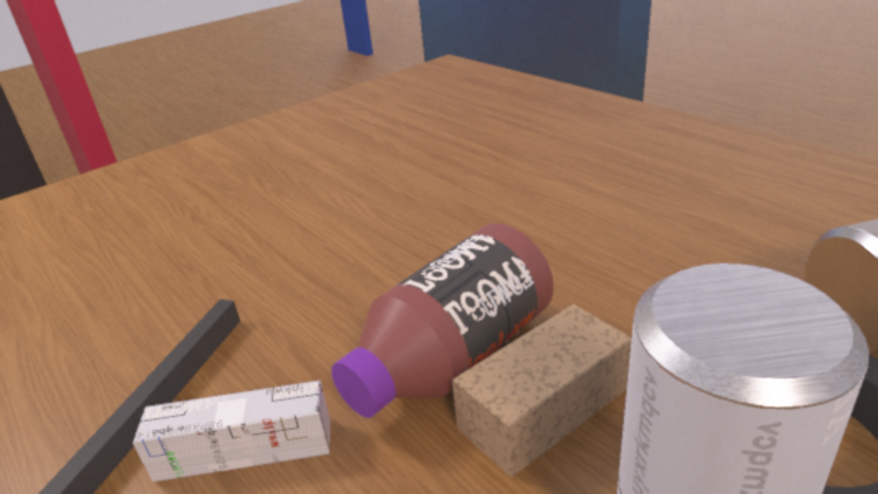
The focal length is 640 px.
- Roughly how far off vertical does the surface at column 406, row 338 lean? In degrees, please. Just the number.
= 45
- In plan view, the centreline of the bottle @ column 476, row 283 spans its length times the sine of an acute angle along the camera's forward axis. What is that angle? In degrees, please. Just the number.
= 47
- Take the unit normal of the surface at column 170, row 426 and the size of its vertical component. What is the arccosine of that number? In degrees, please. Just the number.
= 0
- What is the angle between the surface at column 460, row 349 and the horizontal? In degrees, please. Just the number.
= 74
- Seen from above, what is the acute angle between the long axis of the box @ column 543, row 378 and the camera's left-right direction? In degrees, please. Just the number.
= 38
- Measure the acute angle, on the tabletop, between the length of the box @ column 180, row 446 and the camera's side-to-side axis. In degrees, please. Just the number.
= 7
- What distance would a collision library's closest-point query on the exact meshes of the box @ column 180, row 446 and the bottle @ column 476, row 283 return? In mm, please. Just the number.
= 6
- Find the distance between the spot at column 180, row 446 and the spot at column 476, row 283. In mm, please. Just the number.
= 155
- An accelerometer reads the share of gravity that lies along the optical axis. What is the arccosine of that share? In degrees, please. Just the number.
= 58
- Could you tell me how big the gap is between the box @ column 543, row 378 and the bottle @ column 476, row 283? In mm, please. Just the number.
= 6
